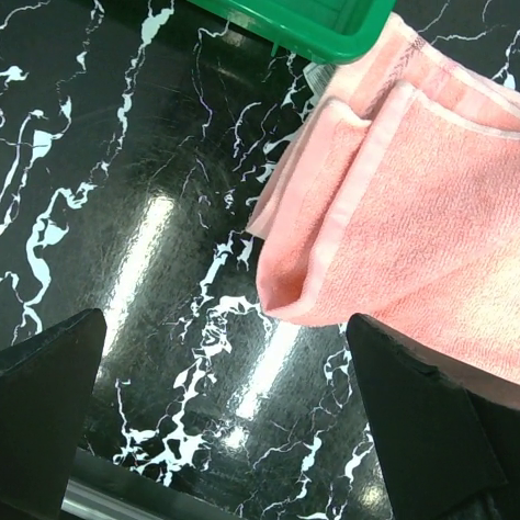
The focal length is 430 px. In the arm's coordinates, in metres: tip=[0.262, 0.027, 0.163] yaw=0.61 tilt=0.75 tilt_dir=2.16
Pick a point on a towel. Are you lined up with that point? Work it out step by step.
Towel: pixel (419, 208)
Spot straight below the gripper: (225, 269)
Gap right in the picture: about 0.127 m
Gap up in the picture: about 0.043 m
Picture right, in the arm's axes = (cos(yaw), sin(yaw)) = (cos(0.61), sin(0.61)) = (0.820, 0.573)
Picture up, in the arm's axes = (-sin(yaw), cos(yaw)) = (-0.573, 0.820)
Move = gap right * picture right + gap up * picture up = 0.127 * (0.820, 0.573) + 0.043 * (-0.573, 0.820) = (0.080, 0.108) m
Goal = tip + move = (0.262, 0.027) + (0.080, 0.108) = (0.342, 0.135) m
Distance to move = sqrt(0.080^2 + 0.108^2) = 0.134 m
Lined up (within 0.02 m)? 0.134 >= 0.02, so no
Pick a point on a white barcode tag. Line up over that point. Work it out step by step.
White barcode tag: pixel (319, 74)
Spot straight below the gripper: (225, 269)
Gap right in the picture: about 0.061 m
Gap up in the picture: about 0.133 m
Picture right, in the arm's axes = (cos(yaw), sin(yaw)) = (cos(0.61), sin(0.61)) = (0.820, 0.573)
Picture up, in the arm's axes = (-sin(yaw), cos(yaw)) = (-0.573, 0.820)
Move = gap right * picture right + gap up * picture up = 0.061 * (0.820, 0.573) + 0.133 * (-0.573, 0.820) = (-0.026, 0.144) m
Goal = tip + move = (0.262, 0.027) + (-0.026, 0.144) = (0.236, 0.171) m
Distance to move = sqrt((-0.026)^2 + 0.144^2) = 0.146 m
Lined up to begin with (within 0.02 m)? 0.146 >= 0.02, so no
